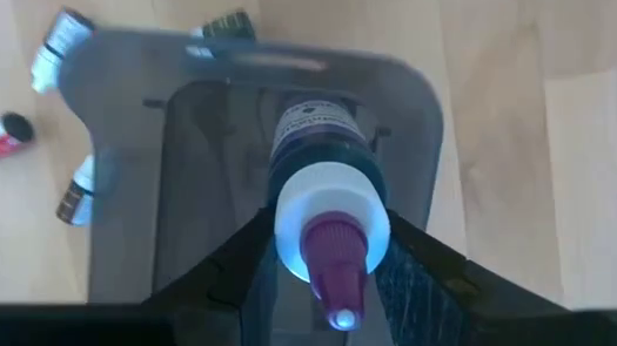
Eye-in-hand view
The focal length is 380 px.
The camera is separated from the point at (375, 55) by 19.5 centimetres.
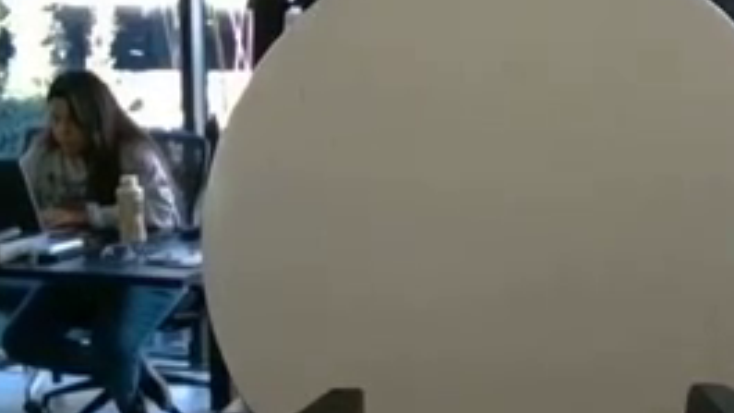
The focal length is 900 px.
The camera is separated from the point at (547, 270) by 23.6 centimetres.
